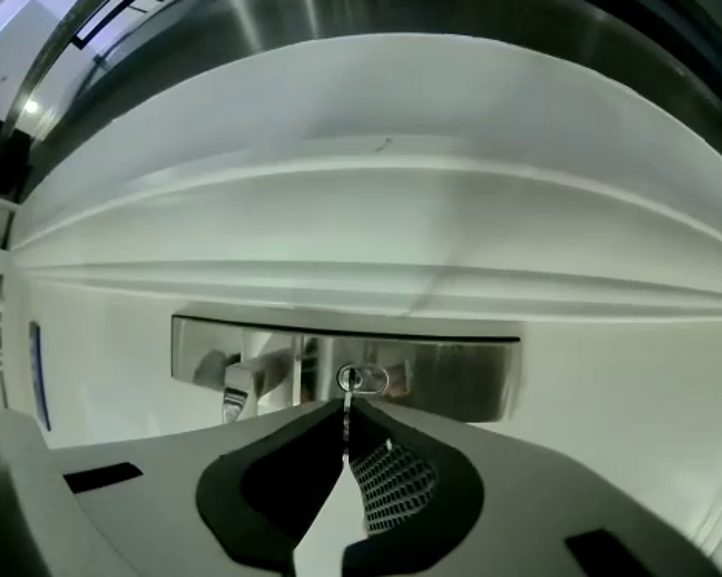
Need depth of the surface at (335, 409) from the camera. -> 9.6 centimetres
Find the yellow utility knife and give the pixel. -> not visible
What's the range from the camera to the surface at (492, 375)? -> 16.1 centimetres
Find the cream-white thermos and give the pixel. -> not in the image
